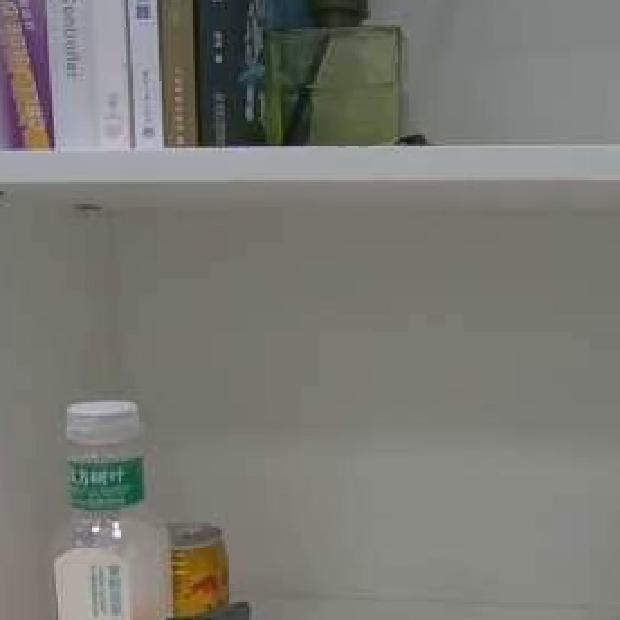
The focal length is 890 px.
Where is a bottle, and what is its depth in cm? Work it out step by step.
Pixel: (111, 582)
Endpoints: (64, 529), (162, 529)
Size in the image = 162 - 64 = 98 px
Actual size ≈ 5.5 cm
Distance from the camera = focal length · actual size / size in the image = 890 · 5.5 / 98 = 49.9 cm
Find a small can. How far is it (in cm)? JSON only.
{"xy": [196, 544], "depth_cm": 62.3}
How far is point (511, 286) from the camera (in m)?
0.706
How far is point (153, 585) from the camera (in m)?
0.517
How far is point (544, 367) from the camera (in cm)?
71.4
